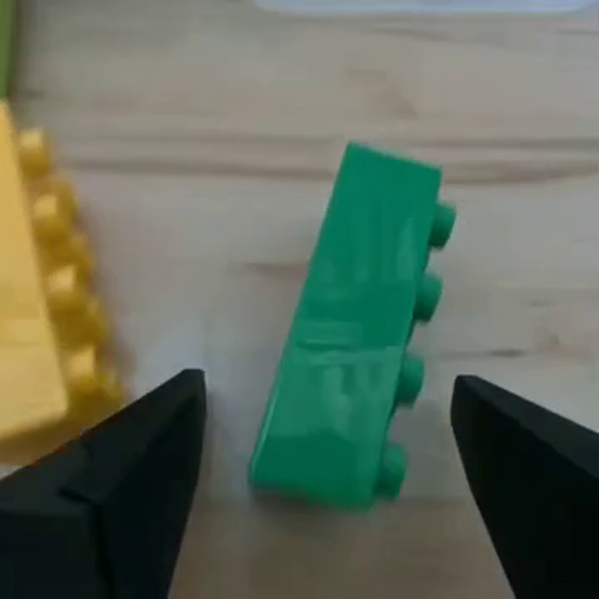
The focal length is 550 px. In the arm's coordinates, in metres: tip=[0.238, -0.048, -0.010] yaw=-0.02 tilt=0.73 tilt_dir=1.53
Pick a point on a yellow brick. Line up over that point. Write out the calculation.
Yellow brick: at (25, 390)
Going straight down, the gripper lands at: (333, 394)
Offset right in the picture ≈ -0.051 m
Offset up in the picture ≈ -0.005 m
Picture right, in the arm's axes = (cos(yaw), sin(yaw)) = (cos(-0.02), sin(-0.02)) = (1.000, -0.020)
Picture up, in the arm's axes = (-sin(yaw), cos(yaw)) = (0.020, 1.000)
Move = offset right · picture right + offset up · picture up = -0.051 · (1.000, -0.020) + (-0.005) · (0.020, 1.000) = (-0.051, -0.004) m
Target = tip + move = (0.238, -0.048) + (-0.051, -0.004) = (0.187, -0.052) m
Distance to move = √((-0.051)² + (-0.004)²) = 0.051 m
Already lined up (within 0.02 m)? 0.051 ≥ 0.02, so no
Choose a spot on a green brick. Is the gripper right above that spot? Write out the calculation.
Green brick: at (330, 460)
Going straight down, the gripper lands at: (333, 394)
Offset right in the picture ≈ -0.003 m
Offset up in the picture ≈ -0.014 m
Picture right, in the arm's axes = (cos(yaw), sin(yaw)) = (cos(-0.02), sin(-0.02)) = (1.000, -0.020)
Picture up, in the arm's axes = (-sin(yaw), cos(yaw)) = (0.020, 1.000)
Move = offset right · picture right + offset up · picture up = -0.003 · (1.000, -0.020) + (-0.014) · (0.020, 1.000) = (-0.003, -0.014) m
Target = tip + move = (0.238, -0.048) + (-0.003, -0.014) = (0.235, -0.062) m
Distance to move = √((-0.003)² + (-0.014)²) = 0.014 m
Lined up (within 0.02 m)? 0.014 < 0.02, so yes
